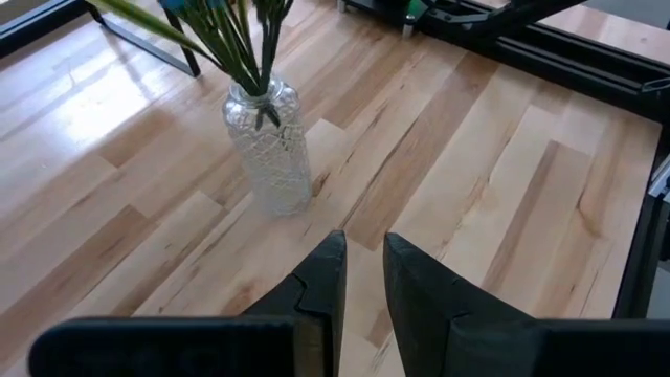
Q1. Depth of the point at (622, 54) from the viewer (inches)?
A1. 15.8 inches.

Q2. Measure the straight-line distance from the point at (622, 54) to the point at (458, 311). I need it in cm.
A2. 50.2 centimeters.

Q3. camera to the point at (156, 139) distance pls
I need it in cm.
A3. 37.1 centimeters.

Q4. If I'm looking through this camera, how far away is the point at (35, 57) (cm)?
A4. 44.7 centimeters.

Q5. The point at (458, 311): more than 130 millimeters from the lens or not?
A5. No.

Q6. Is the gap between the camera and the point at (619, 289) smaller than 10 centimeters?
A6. No.

